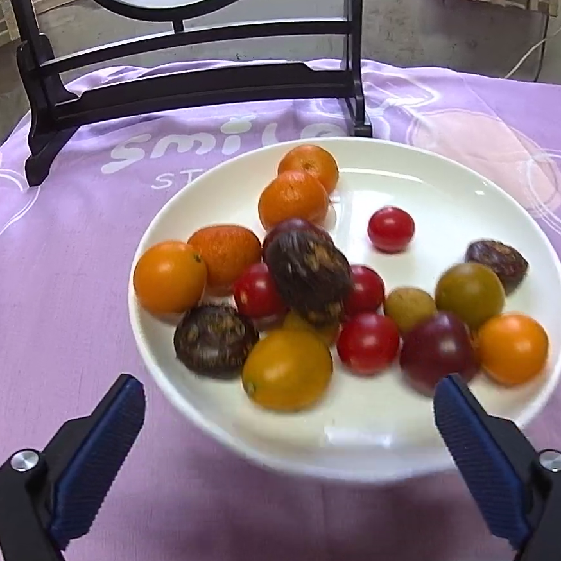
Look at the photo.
**Question:** Is the red tomato seen at column 370, row 339 too wide to fit in a gripper that opens to 2 in?
a: Yes
b: No
**Answer:** b

**Question:** Measured from the camera's view, what's the offset of the white plate seen at column 370, row 429 from the dark brown wrinkled fruit seen at column 214, row 339 in left/right, up/down and forward/back?
a: 2.9 in to the left, then 1.6 in up, then 0.4 in back
b: 2.9 in to the left, then 1.6 in down, then 0.4 in back
c: 2.9 in to the right, then 1.6 in up, then 0.4 in back
d: 2.9 in to the right, then 1.6 in down, then 0.4 in back
**Answer:** d

**Question:** State whether the dark brown wrinkled fruit seen at column 214, row 339 lies to the right or left of the red tomato seen at column 370, row 339 as seen in the image.
a: left
b: right
**Answer:** a

**Question:** Moving the white plate seen at column 370, row 429 toward the red tomato seen at column 370, row 339: up or down, as seen in the picture?
a: down
b: up
**Answer:** b

